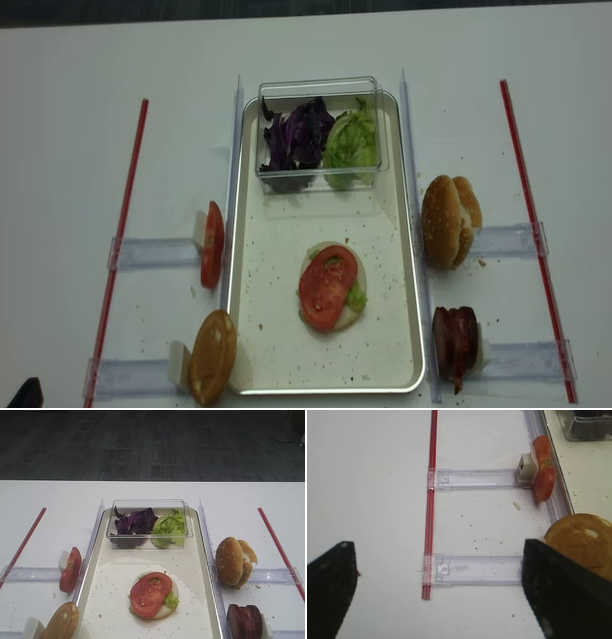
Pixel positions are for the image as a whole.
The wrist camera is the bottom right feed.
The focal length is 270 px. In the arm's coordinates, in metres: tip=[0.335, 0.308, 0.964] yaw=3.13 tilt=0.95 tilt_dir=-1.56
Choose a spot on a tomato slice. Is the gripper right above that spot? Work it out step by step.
Tomato slice: pixel (544, 477)
Going straight down, the gripper lands at: (441, 626)
Error right in the picture ~ 0.133 m
Error up in the picture ~ 0.166 m
Picture right, in the arm's axes = (cos(yaw), sin(yaw)) = (cos(3.13), sin(3.13)) = (-1.000, 0.012)
Picture up, in the arm's axes = (-sin(yaw), cos(yaw)) = (-0.012, -1.000)
Move = error right * picture right + error up * picture up = 0.133 * (-1.000, 0.012) + 0.166 * (-0.012, -1.000) = (-0.135, -0.164) m
New position = tip + move = (0.335, 0.308) + (-0.135, -0.164) = (0.200, 0.144) m
Distance to move = sqrt((-0.135)**2 + (-0.164)**2) = 0.212 m
Lined up (within 0.02 m)? 0.212 >= 0.02, so no
